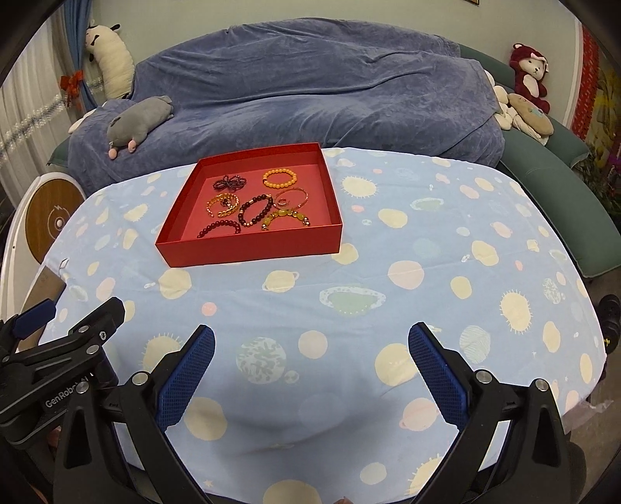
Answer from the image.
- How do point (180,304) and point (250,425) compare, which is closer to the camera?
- Point (250,425), it seems.
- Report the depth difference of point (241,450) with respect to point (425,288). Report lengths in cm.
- That's about -10.4 centimeters.
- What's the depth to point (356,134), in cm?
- I'd estimate 82.6 centimeters.
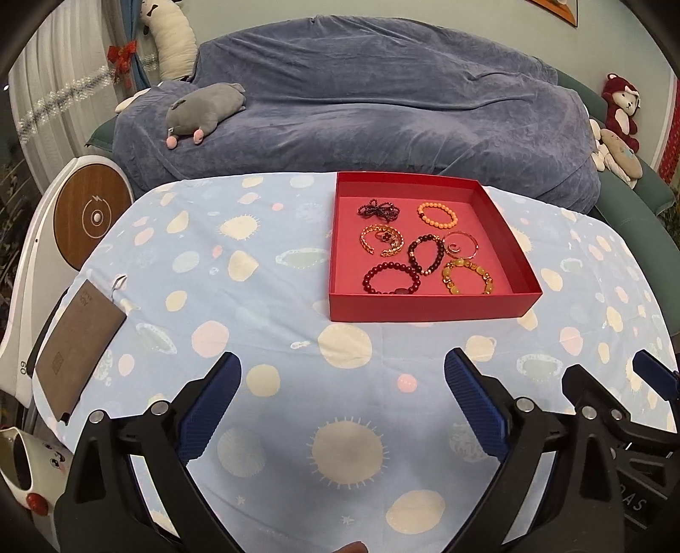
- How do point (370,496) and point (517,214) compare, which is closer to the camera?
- Point (370,496), it seems.
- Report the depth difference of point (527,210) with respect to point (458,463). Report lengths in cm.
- That's about 24.5 centimeters.
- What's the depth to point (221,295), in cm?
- I'd estimate 29.6 centimeters.
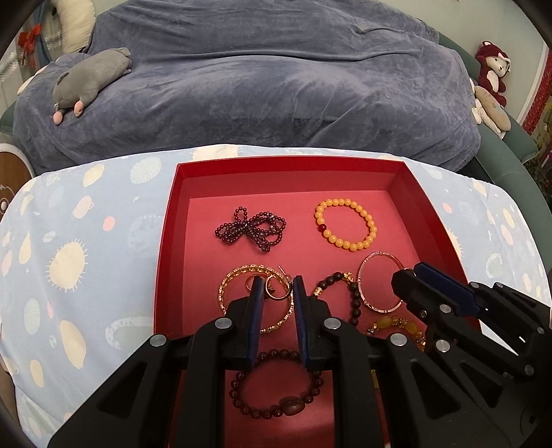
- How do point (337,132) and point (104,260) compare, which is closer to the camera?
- Point (104,260), it seems.
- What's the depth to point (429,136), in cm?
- I'd estimate 65.5 centimeters.
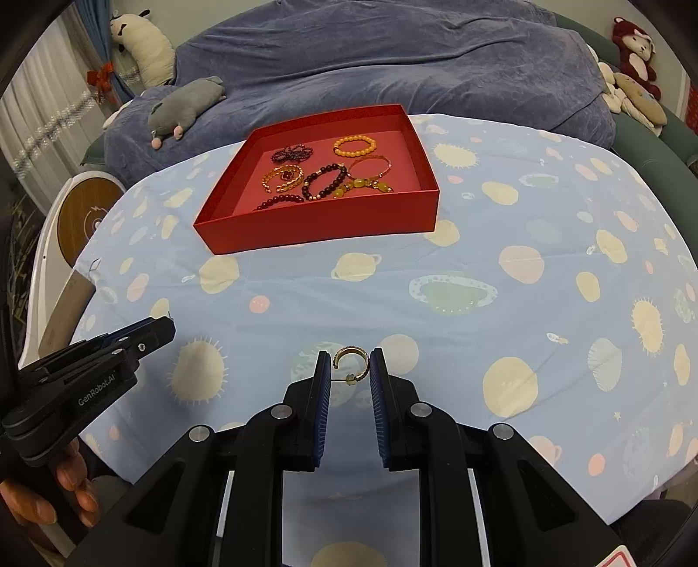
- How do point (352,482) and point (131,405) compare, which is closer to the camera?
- Point (352,482), it seems.
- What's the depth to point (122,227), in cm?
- I'd estimate 39.2 centimeters.
